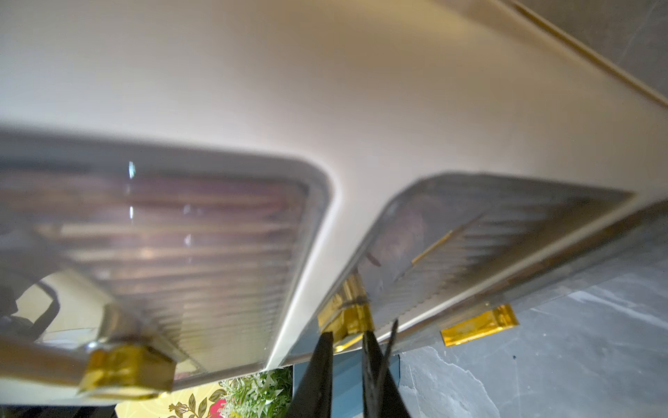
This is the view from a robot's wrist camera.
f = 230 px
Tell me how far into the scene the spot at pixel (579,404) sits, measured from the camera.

12.7 cm

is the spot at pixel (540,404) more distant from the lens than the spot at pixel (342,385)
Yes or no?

No

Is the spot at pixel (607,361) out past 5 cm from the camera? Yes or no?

Yes

